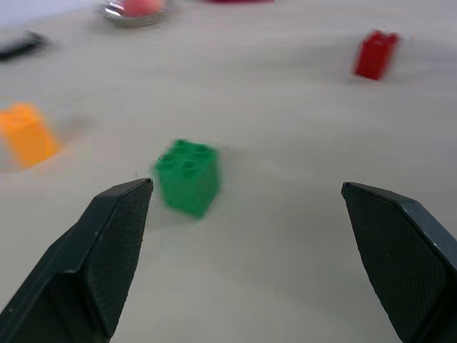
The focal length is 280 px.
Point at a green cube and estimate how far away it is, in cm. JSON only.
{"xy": [186, 169], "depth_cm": 17.3}
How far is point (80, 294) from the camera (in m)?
0.058
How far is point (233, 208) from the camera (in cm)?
18.9
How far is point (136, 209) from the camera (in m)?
0.084
